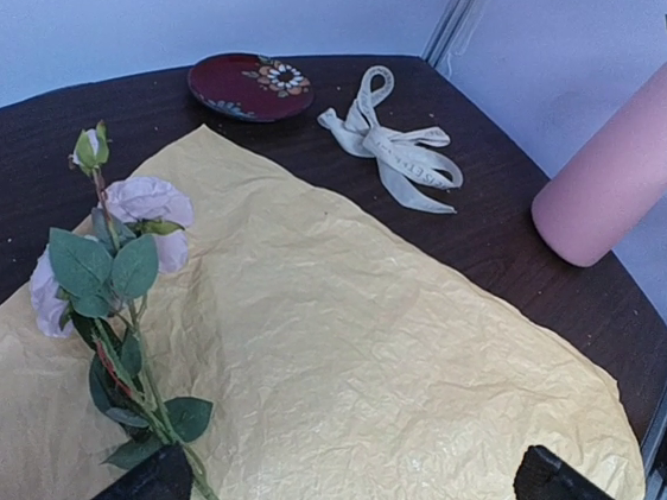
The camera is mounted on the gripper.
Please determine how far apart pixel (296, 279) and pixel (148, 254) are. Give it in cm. 12.5 cm.
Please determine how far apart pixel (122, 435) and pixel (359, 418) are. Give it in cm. 16.2 cm.
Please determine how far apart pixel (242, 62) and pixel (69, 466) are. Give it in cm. 48.7 cm.
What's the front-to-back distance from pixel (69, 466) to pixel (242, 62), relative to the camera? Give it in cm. 29.8 cm.
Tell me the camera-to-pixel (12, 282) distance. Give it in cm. 24.4 cm.
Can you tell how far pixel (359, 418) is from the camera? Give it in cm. 26.6 cm.
